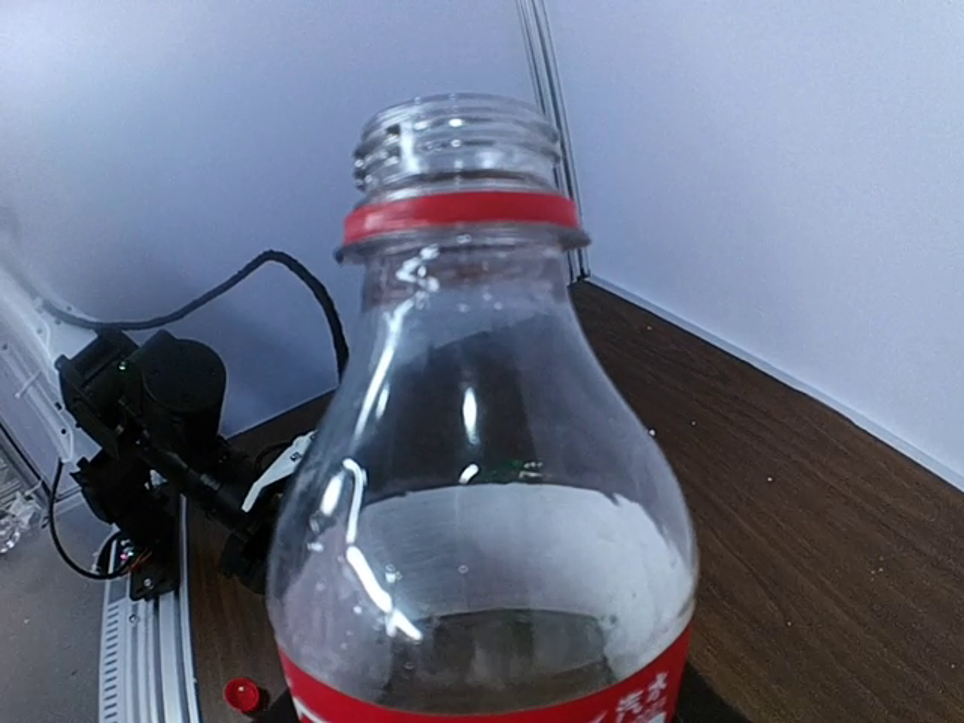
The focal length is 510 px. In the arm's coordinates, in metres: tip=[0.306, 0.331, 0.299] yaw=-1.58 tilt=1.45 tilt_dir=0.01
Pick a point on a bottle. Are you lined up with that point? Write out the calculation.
Bottle: at (484, 553)
Where the gripper would land, going straight down: (497, 632)
Gap right in the picture ~ 0.007 m (measured parallel to the ground, though from here the point appears left of the landing spot)
Gap up in the picture ~ -0.016 m (measured parallel to the ground, though from here the point appears above the landing spot)
Picture right, in the arm's axes = (cos(yaw), sin(yaw)) = (cos(-1.58), sin(-1.58)) = (-0.009, -1.000)
Picture up, in the arm's axes = (-sin(yaw), cos(yaw)) = (1.000, -0.009)
Move = gap right * picture right + gap up * picture up = 0.007 * (-0.009, -1.000) + (-0.016) * (1.000, -0.009) = (-0.016, -0.007) m
Goal = tip + move = (0.306, 0.331) + (-0.016, -0.007) = (0.290, 0.324) m
Length of the move = sqrt((-0.016)**2 + (-0.007)**2) = 0.017 m
Lined up (within 0.02 m)? 0.017 < 0.02, so yes
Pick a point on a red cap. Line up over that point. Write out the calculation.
Red cap: at (243, 693)
Where the gripper would land, going straight down: (497, 632)
Gap right in the picture ~ -0.274 m
Gap up in the picture ~ 0.094 m (measured parallel to the ground, though from here the point appears below the landing spot)
Picture right, in the arm's axes = (cos(yaw), sin(yaw)) = (cos(-1.58), sin(-1.58)) = (-0.009, -1.000)
Picture up, in the arm's axes = (-sin(yaw), cos(yaw)) = (1.000, -0.009)
Move = gap right * picture right + gap up * picture up = -0.274 * (-0.009, -1.000) + 0.094 * (1.000, -0.009) = (0.096, 0.273) m
Goal = tip + move = (0.306, 0.331) + (0.096, 0.273) = (0.402, 0.604) m
Length of the move = sqrt(0.096**2 + 0.273**2) = 0.289 m
Lined up already (within 0.02 m)? 0.289 >= 0.02, so no
